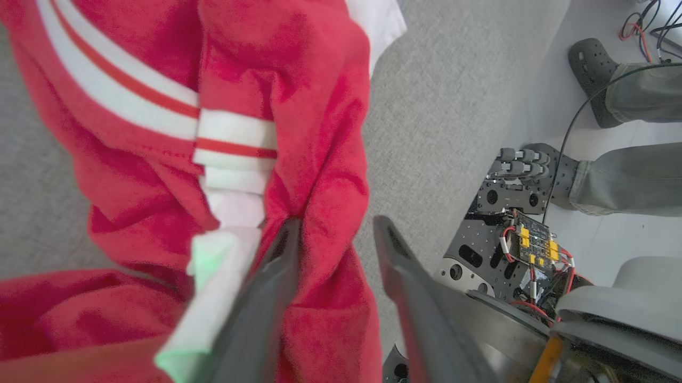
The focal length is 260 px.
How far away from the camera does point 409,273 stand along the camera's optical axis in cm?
7.7

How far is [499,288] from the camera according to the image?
45.6 cm

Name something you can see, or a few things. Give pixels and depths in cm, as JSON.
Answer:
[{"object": "red garment", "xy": [299, 106], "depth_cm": 9.7}]

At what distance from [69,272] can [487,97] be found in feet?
0.835

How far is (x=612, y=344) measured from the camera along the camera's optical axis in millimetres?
179

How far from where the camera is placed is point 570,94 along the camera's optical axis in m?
0.683

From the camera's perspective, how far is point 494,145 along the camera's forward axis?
195mm

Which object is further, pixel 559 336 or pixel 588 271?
pixel 588 271

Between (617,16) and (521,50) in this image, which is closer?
(521,50)

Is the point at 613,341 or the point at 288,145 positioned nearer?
the point at 288,145

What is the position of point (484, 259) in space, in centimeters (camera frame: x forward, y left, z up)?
(44.9, -24.9, -12.8)

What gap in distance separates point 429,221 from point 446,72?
10.0 cm

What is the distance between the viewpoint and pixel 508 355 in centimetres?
28.8

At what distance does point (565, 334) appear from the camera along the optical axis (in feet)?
0.755

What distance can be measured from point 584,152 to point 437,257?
817 millimetres

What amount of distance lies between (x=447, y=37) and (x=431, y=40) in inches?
0.57

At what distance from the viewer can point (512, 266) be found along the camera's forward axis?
465 mm

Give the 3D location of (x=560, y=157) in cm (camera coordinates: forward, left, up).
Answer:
(59.9, -51.8, 6.5)
